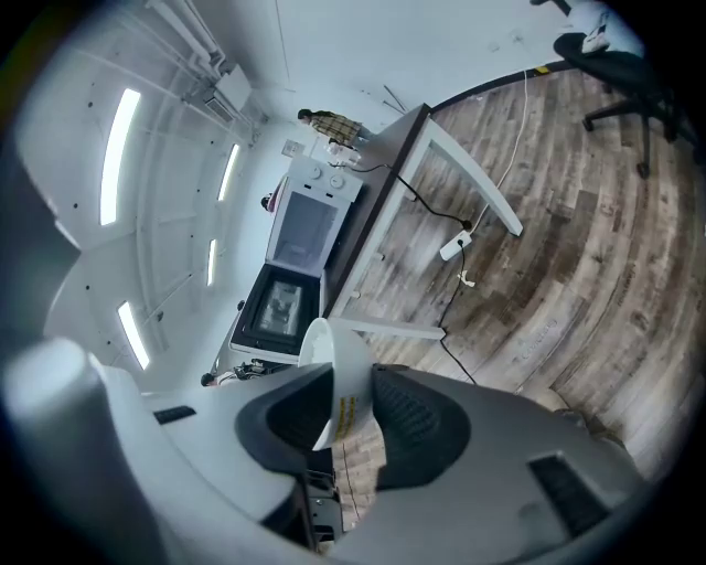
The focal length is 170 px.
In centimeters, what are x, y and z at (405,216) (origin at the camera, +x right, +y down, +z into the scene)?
(51.3, -67.4, 160.0)

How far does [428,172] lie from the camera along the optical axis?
1.39 meters

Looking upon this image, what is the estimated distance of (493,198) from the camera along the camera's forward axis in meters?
0.48

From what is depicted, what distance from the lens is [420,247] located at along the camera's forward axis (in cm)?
130.3

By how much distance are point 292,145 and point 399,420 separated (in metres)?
5.33

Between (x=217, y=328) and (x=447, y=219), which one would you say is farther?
(x=217, y=328)

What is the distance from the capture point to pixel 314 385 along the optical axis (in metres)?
0.08

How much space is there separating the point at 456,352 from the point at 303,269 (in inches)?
35.78

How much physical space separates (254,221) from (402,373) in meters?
5.31

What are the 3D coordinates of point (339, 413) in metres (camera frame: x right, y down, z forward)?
(-0.010, 0.085, 0.091)

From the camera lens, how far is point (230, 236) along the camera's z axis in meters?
4.14

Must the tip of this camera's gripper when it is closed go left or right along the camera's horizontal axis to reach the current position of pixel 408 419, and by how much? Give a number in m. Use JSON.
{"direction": "right", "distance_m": 0.034}

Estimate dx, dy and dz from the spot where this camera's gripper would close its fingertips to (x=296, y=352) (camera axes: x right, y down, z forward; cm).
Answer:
(-15.3, 13.6, 31.1)

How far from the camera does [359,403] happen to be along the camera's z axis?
9.6 cm

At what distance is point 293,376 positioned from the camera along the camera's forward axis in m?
0.08

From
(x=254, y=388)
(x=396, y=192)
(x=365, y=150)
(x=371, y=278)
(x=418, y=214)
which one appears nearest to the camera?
(x=254, y=388)

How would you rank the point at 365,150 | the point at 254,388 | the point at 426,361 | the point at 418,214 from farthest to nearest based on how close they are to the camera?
1. the point at 418,214
2. the point at 426,361
3. the point at 365,150
4. the point at 254,388

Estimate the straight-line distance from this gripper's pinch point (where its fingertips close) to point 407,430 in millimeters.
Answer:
57

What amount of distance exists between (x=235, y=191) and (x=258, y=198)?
705 mm

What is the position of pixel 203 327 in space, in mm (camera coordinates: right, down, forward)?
(-4064, 1195, 3474)

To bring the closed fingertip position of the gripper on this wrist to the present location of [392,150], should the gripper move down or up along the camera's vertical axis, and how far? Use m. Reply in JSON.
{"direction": "up", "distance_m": 0.429}

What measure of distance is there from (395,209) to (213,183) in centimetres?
468.7

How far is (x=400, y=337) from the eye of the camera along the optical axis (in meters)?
1.25

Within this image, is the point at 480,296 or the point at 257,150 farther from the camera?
the point at 257,150

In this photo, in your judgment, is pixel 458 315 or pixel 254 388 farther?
pixel 458 315

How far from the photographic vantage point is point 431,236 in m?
1.21

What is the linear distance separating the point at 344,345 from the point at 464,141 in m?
1.81
